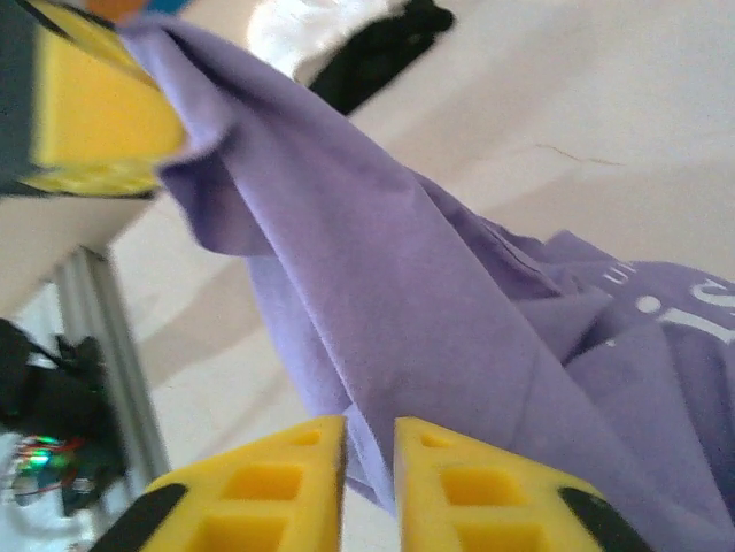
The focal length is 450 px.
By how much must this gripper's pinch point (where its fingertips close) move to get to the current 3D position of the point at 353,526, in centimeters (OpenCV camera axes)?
(-0.9, 12.4, 18.9)

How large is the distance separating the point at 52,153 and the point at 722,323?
280 mm

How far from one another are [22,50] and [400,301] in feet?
0.401

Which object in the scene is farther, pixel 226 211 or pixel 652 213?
pixel 652 213

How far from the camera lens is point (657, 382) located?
0.190 metres

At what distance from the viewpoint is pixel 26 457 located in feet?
1.467

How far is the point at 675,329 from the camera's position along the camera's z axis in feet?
0.714

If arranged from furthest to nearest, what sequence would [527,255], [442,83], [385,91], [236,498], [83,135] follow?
[385,91]
[442,83]
[527,255]
[83,135]
[236,498]

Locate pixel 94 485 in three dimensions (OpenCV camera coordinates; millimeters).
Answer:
(-241, 187, 398)

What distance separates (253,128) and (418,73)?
0.425 m

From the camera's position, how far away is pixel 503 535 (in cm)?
5.9

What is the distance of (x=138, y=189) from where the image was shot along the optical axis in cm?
15.9

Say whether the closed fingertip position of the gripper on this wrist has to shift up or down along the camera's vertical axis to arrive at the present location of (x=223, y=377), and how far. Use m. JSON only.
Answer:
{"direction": "down", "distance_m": 0.057}

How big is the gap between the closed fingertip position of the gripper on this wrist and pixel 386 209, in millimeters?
70

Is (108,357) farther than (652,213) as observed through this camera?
Yes

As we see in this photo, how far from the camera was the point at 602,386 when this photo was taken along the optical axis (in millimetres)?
198

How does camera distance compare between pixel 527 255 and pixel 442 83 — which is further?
pixel 442 83

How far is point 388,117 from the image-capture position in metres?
0.480

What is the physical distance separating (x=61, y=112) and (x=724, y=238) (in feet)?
1.085

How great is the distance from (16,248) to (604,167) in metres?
0.735

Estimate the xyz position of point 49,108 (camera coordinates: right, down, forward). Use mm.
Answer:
(-83, -44, 118)

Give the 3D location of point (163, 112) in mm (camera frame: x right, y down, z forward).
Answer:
(-56, -45, 124)

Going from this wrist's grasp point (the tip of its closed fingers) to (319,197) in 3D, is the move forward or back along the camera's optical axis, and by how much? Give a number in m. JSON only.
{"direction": "forward", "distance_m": 0.036}

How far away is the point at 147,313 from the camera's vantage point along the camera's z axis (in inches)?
19.90

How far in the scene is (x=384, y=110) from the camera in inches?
19.29

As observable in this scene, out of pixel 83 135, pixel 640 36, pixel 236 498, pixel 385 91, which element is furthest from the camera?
pixel 385 91
